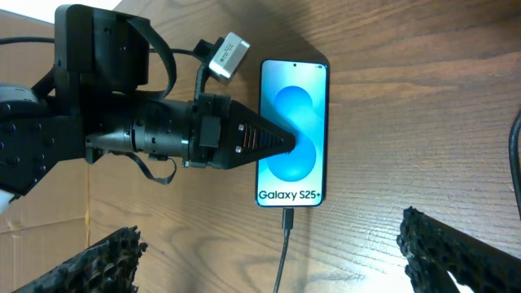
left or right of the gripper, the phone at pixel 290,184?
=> right
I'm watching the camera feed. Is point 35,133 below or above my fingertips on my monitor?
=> above
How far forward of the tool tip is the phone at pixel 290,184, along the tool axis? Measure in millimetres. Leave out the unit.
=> 169
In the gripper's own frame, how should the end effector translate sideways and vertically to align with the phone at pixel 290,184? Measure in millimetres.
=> right by 33, down by 85
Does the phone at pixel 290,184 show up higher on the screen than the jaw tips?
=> yes
